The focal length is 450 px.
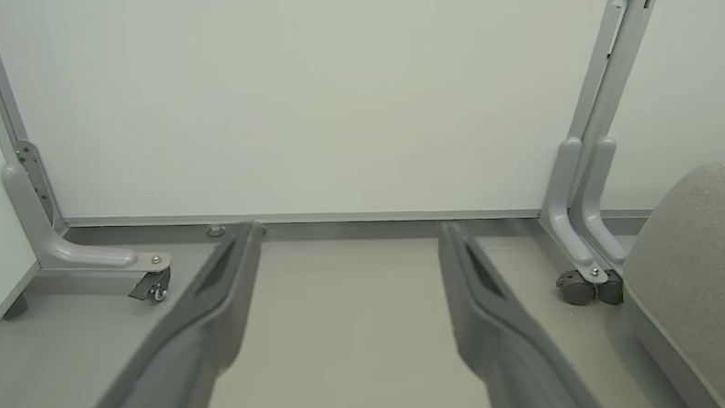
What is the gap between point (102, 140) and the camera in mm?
738

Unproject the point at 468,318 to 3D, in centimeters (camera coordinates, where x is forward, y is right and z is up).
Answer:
(8.6, 2.0, -2.2)

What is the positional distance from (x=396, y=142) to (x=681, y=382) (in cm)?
53.8

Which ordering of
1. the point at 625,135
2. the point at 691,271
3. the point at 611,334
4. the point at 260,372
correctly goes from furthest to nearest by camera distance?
the point at 625,135, the point at 611,334, the point at 260,372, the point at 691,271

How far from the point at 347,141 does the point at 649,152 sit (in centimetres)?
57.9

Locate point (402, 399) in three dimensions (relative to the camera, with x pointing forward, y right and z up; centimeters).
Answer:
(63.0, 5.6, -27.5)

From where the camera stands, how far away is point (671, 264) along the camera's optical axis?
60.0 centimetres

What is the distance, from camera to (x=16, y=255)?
64.4cm

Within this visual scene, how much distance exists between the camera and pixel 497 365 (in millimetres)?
75

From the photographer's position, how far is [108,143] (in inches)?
29.27

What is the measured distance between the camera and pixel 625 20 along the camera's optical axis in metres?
0.750

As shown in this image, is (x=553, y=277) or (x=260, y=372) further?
(x=553, y=277)

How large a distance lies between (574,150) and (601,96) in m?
0.103

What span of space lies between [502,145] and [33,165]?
828 mm

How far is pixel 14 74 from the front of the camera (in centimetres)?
66.5

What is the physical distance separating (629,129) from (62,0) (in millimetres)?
969

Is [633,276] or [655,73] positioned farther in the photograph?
[655,73]

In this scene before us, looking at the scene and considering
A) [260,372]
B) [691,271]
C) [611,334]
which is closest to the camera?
[691,271]

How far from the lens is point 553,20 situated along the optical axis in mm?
733

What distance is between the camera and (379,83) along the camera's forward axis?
75.1 centimetres

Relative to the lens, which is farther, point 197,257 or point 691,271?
point 197,257

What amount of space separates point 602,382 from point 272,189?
61.4 cm

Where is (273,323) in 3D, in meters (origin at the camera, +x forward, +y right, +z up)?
(0.730, -0.146, -0.198)
